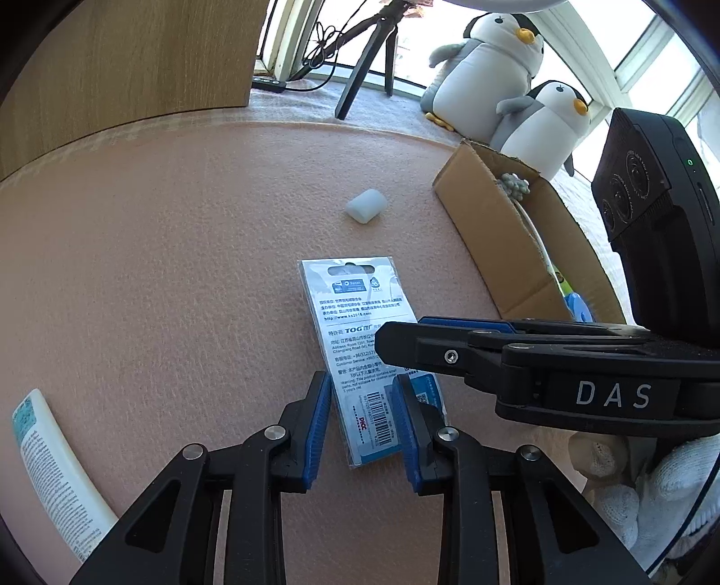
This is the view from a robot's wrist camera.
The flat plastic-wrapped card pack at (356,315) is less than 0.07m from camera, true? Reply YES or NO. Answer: NO
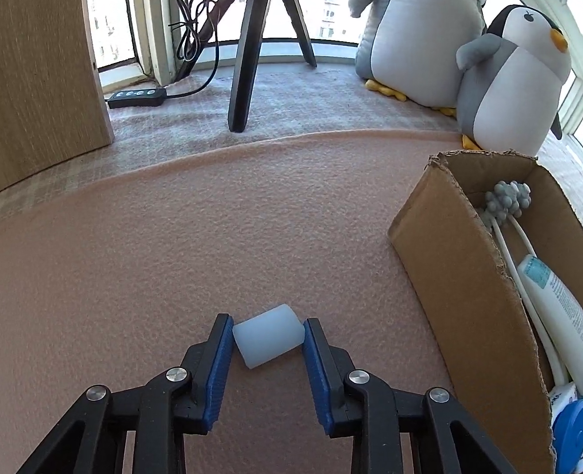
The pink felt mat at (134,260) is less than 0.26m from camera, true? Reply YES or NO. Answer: YES
